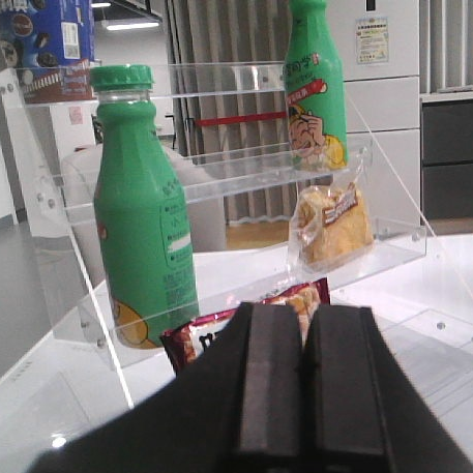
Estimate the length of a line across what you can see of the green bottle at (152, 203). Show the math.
Actual size ≈ 6.2 cm
Edges: (95, 212), (184, 198)
Apparent size = √((184 − 95)² + (212 − 198)²) = 90 px
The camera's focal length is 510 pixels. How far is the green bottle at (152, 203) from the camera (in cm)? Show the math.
Depth = focal length × actual size ÷ apparent size = 510 × 6.2 ÷ 90 = 35.1 cm
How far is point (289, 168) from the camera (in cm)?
52.9
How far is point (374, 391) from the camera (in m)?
0.083
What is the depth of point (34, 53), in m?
0.425
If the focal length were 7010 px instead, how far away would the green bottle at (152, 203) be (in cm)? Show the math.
Depth = focal length × actual size ÷ apparent size = 7010 × 6.2 ÷ 90 = 482.9 cm
